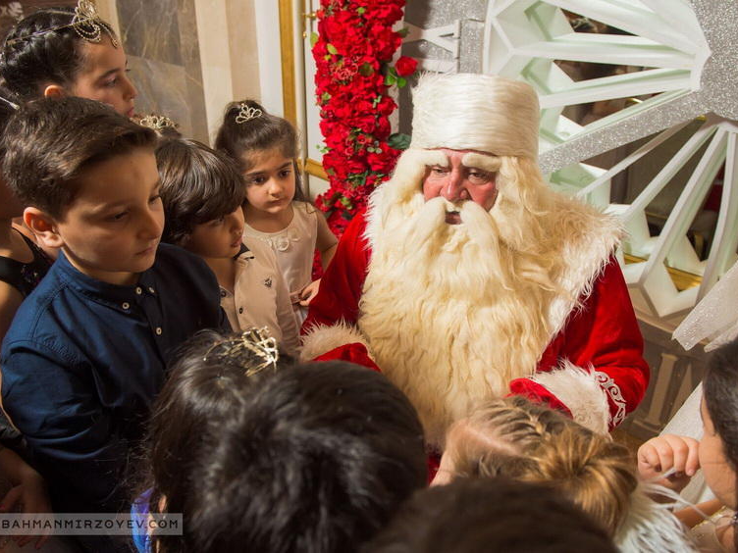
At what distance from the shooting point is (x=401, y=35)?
2954 mm

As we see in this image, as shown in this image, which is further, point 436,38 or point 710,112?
point 436,38

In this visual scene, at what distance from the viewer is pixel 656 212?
8.42ft

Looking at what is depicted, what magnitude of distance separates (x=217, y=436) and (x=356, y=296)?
1.26 meters

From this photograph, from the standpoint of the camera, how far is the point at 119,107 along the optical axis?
2.09 m

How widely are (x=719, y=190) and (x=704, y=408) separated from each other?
1.69 metres

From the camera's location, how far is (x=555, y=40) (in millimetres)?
2464

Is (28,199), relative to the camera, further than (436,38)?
No

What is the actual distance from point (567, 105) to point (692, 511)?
181cm

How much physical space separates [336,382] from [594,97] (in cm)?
203

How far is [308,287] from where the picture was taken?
8.18ft

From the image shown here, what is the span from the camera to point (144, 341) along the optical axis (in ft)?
4.23

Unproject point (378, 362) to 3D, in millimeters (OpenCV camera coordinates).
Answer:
(31, 281, 1788)

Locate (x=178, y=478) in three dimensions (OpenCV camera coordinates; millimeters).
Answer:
(-286, 304, 818)

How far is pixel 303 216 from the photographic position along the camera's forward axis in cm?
261

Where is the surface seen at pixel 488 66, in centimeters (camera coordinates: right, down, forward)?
(56, -99, 258)

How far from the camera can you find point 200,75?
4.28 meters

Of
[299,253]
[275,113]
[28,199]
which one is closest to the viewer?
[28,199]

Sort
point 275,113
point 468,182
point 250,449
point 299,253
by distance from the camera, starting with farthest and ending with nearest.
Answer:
point 275,113 > point 299,253 > point 468,182 > point 250,449

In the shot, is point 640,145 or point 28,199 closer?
point 28,199

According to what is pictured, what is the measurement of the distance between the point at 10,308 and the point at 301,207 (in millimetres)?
1464

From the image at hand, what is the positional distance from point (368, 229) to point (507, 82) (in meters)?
0.67

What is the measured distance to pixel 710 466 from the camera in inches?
40.9
